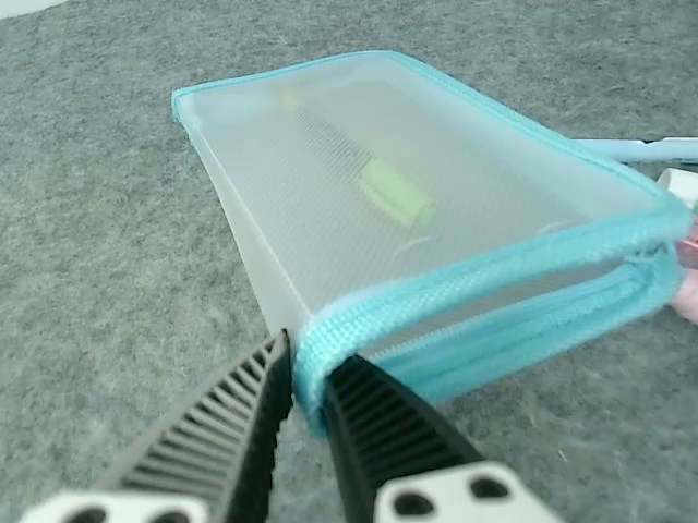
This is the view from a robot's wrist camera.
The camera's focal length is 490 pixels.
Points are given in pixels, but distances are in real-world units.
The estimated distance from the spot at pixel x=329, y=254 to the spot at pixel x=592, y=81 is 19 centimetres.
Measured from the camera, the spot at pixel x=561, y=254 is 13 centimetres away.
The z-distance from the camera to the spot at pixel x=472, y=354 is 15 centimetres.
The estimated depth of the spot at pixel x=130, y=16 from the camera is 34 centimetres.
